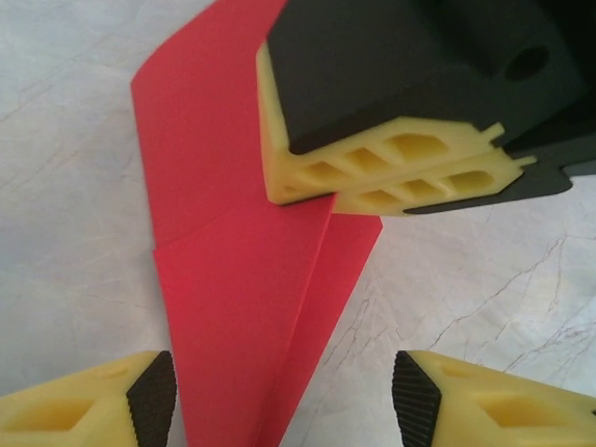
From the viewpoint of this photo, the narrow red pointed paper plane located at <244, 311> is 0.120 m away.
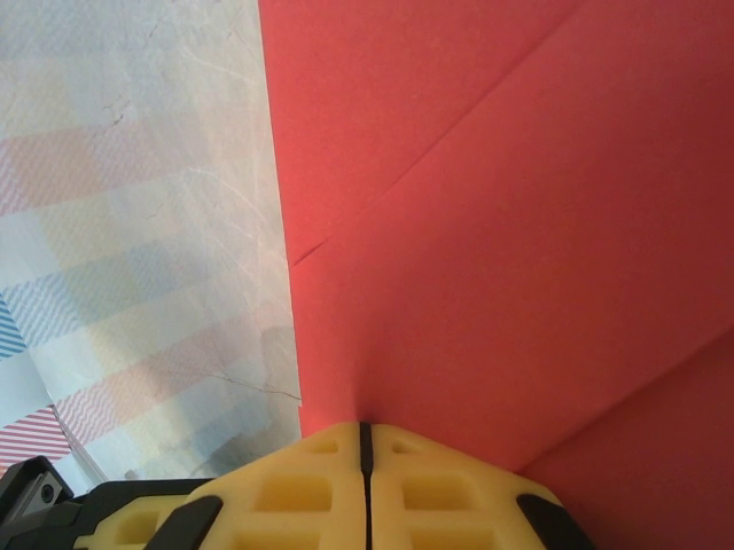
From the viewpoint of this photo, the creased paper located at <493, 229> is 0.057 m away.
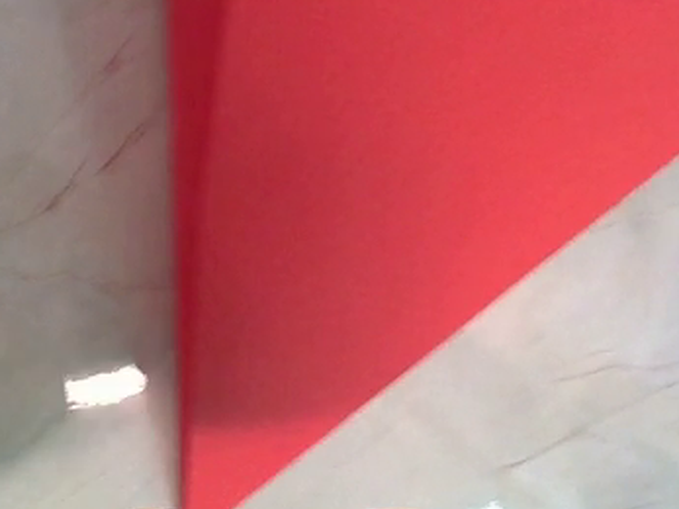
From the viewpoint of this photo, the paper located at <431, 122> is 0.121 m away.
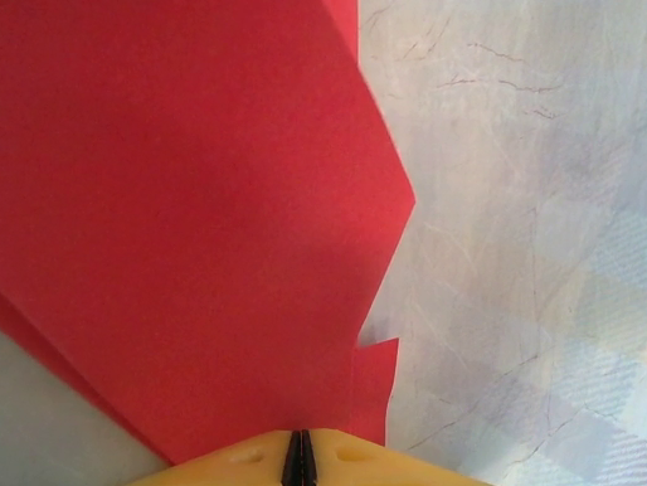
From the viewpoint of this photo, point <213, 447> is 0.076 m away.
